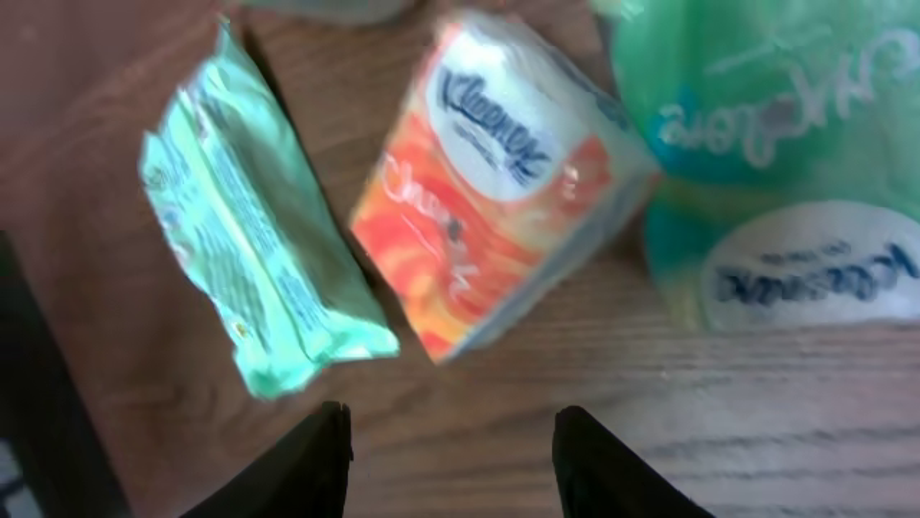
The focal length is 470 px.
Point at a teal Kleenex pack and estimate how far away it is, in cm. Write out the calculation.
Position in the image: (253, 239)
Edge pixels: (181, 86), (320, 368)
Span in the image = sqrt((320 - 181)**2 + (368 - 86)**2) = 314 px
True span ~ 11.2 cm
Depth = focal length * true span / span in the image = 470 * 11.2 / 314 = 16.8 cm
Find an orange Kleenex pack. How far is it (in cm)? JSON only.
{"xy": [512, 177], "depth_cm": 9.3}
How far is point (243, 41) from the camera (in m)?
0.175
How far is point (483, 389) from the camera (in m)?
0.161
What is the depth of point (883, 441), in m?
0.109
